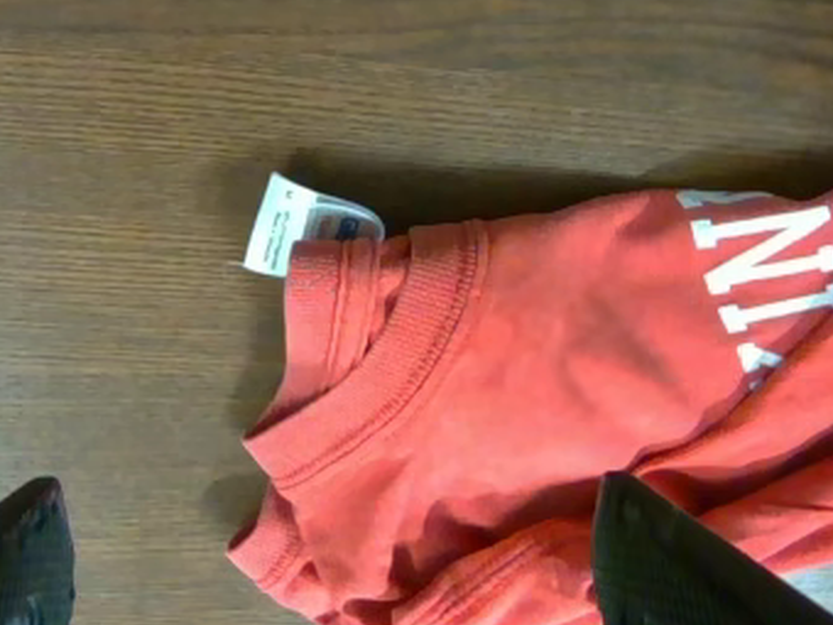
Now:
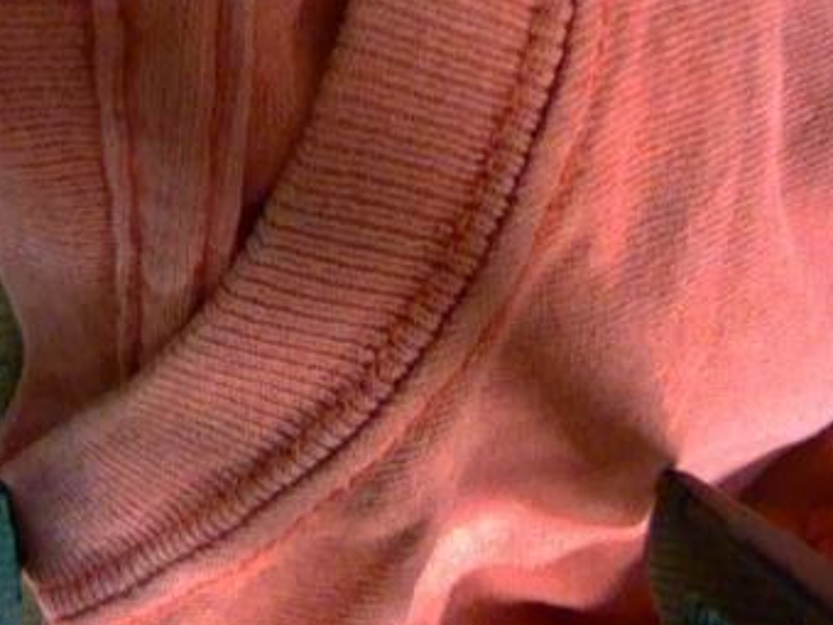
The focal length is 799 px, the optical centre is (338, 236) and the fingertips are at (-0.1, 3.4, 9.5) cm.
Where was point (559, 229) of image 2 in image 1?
[459, 361]
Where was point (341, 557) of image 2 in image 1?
[387, 463]
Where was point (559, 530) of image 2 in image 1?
[477, 483]
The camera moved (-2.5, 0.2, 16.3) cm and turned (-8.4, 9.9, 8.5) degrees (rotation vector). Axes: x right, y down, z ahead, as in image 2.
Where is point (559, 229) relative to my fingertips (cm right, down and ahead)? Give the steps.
Same point in image 1: (459, 361)
Lens distortion: small
With the camera's turn undone = (459, 361) rotated by (8.4, -9.9, -8.5) degrees = (328, 234)
Shift in x = 328 − 559 = -231 px
Pixels from centre = 328 − 338 = -10 px
Depth = (focal length × move right − pixels from centre × move ahead) ÷ shift = (799 × (-2.5) − (-10) × 16.3) ÷ (-231) = (-1997.5 − (-163)) ÷ (-231) = -1834.5 ÷ (-231) = 7.9 cm
Right of the camera = (x − centre x) × depth ÷ focal length = (559 − 338) × 7.9 ÷ 799 = 2.2 cm
Down from the camera = (y − centre y) × depth ÷ focal length = (229 − 236) × 7.9 ÷ 799 = -0.1 cm
From the fingertips = (right, down, depth) − fingertips = (2.2, -0.1, 7.9) − (-0.1, 3.4, 9.5) = (2.3, -3.5, -1.6) cm
Is that point where the fingertips would close? no
